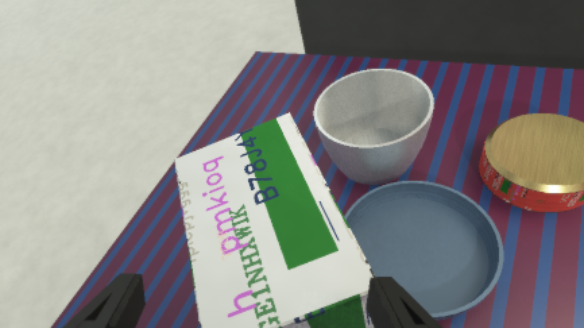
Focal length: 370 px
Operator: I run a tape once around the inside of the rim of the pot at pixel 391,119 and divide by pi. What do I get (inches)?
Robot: 4
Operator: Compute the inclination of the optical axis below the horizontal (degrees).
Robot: 48
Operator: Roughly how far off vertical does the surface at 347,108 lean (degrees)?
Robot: 12
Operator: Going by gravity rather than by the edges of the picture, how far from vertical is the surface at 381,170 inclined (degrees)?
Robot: 13
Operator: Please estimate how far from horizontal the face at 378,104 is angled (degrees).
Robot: 77
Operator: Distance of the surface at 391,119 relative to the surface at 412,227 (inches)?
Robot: 5
